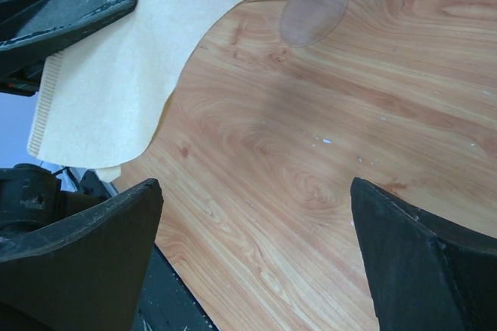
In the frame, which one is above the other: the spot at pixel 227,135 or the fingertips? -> The spot at pixel 227,135.
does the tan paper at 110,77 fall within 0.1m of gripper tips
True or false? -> True.
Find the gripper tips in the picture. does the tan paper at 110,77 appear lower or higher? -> Higher.
